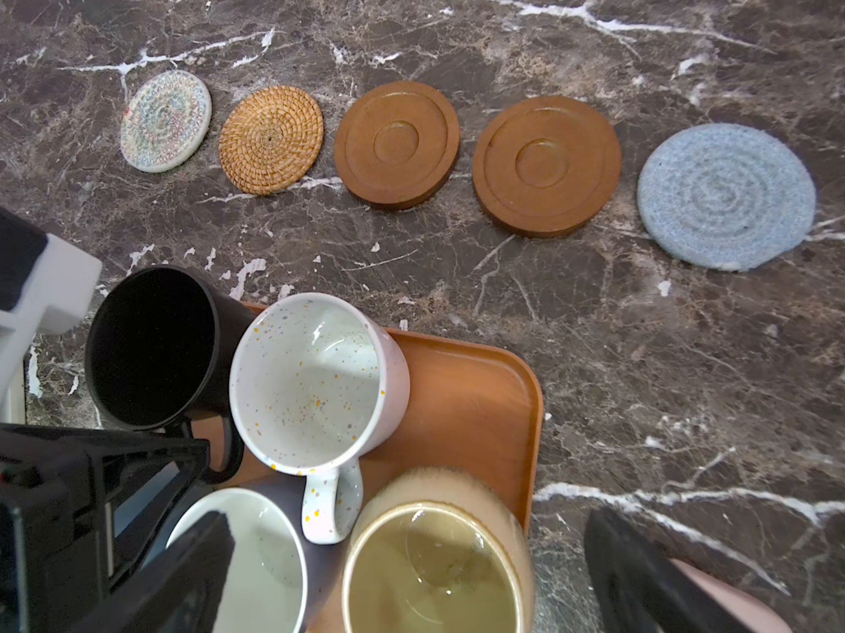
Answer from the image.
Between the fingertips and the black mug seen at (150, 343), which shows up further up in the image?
the black mug seen at (150, 343)
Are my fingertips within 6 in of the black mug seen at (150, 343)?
no
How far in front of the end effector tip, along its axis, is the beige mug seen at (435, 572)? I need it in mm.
around 83 mm
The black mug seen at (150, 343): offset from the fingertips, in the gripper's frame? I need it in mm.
left 169 mm, then down 37 mm, then forward 155 mm
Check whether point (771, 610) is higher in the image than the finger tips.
no
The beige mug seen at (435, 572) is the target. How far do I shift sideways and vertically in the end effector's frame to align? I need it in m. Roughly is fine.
right 0.02 m, then down 0.16 m
